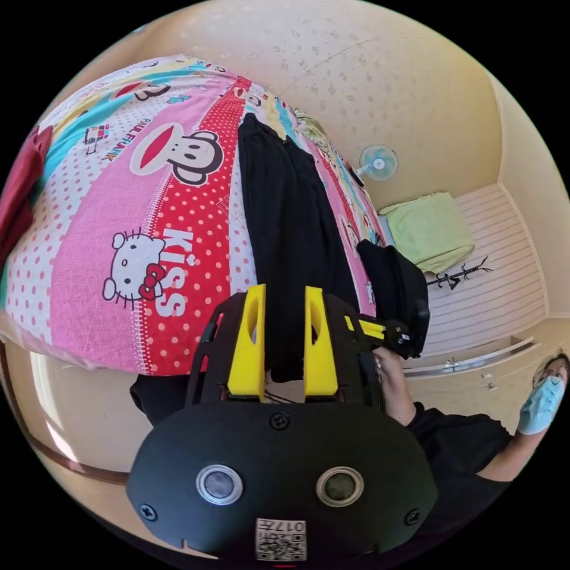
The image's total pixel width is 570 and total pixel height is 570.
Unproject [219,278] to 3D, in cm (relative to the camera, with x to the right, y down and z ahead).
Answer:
(-8.8, -1.8, 20.8)

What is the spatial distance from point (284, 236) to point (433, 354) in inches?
108.25

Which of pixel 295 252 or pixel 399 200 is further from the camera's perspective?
pixel 399 200

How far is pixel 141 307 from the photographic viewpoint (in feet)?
0.450

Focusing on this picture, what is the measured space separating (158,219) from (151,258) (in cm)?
5.8

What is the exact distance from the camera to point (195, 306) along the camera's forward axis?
7.09 inches

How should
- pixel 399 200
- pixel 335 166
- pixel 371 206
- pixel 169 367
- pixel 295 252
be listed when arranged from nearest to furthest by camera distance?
pixel 169 367
pixel 295 252
pixel 335 166
pixel 371 206
pixel 399 200

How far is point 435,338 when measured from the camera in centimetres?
179.9

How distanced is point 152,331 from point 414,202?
2750 mm

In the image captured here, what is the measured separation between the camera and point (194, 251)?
0.626 ft

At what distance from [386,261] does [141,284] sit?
2.410 ft

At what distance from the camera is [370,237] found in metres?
0.886

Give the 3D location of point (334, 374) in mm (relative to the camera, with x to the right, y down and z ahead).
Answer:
(21, 36, 67)

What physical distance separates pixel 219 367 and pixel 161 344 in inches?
5.48

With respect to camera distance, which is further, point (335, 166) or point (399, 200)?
point (399, 200)

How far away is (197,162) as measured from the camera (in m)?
0.228

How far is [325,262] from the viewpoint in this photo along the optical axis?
1.277 ft

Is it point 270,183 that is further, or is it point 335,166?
point 335,166

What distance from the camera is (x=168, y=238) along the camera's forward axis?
0.170 m

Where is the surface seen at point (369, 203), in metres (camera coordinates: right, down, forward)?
(0.711, -0.777, 1.247)

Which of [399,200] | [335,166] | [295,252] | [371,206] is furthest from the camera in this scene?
[399,200]

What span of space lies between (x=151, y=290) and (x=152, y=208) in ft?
0.375

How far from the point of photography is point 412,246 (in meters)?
1.738
